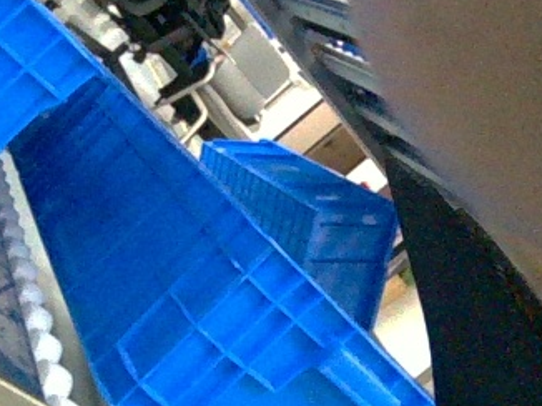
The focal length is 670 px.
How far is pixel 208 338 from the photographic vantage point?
20.23 inches

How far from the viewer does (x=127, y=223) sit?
25.00 inches

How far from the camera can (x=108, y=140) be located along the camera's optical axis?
780 mm

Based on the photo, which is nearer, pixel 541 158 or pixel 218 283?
pixel 541 158

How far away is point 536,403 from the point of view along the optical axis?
0.08 m

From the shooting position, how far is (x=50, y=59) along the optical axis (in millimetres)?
394

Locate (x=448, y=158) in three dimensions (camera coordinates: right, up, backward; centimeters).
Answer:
(2.0, 0.5, -7.7)

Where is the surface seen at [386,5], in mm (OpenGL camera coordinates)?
(14, 23, -79)

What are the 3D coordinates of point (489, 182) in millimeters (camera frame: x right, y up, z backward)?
(22, 2, -72)

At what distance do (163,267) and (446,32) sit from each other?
504mm

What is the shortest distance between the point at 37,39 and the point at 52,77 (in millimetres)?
26

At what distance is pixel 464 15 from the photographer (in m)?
0.07

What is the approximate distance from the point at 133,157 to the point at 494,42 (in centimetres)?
67.0

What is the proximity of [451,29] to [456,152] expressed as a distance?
0.043 feet

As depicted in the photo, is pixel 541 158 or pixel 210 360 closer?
pixel 541 158

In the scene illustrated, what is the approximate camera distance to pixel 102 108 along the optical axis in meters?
0.82

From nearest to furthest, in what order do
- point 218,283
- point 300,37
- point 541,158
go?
point 541,158
point 218,283
point 300,37

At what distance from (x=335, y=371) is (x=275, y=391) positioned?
5.0 cm

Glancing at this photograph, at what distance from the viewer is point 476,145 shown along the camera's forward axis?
7.0 cm

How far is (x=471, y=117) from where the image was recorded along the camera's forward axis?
0.230 feet

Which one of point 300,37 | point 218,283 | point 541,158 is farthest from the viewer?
point 300,37
